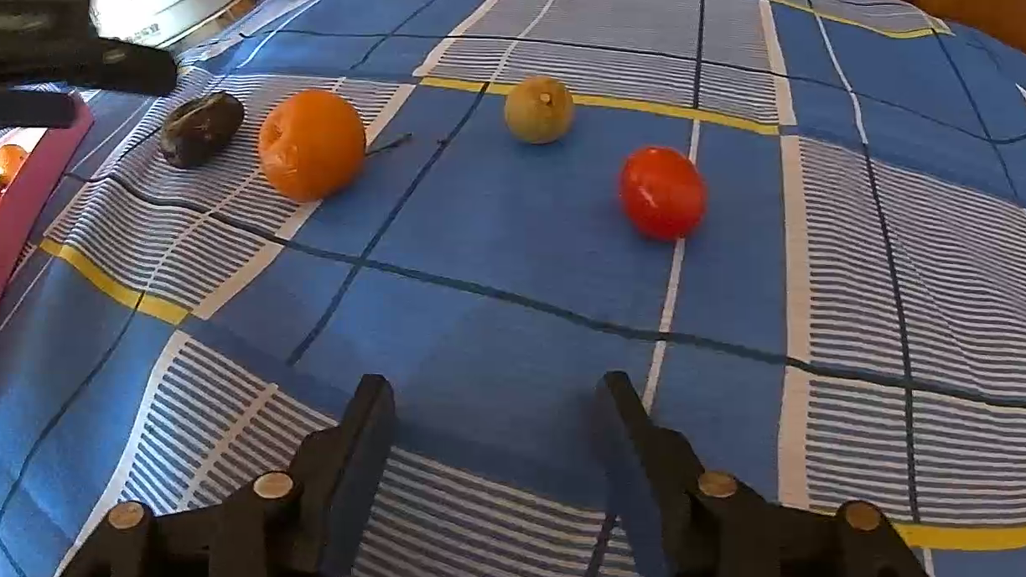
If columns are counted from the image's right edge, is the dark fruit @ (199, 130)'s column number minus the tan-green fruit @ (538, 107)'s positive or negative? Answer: Positive
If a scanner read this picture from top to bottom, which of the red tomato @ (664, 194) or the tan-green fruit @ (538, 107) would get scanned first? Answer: The tan-green fruit
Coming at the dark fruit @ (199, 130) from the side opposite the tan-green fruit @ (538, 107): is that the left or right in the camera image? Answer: Left
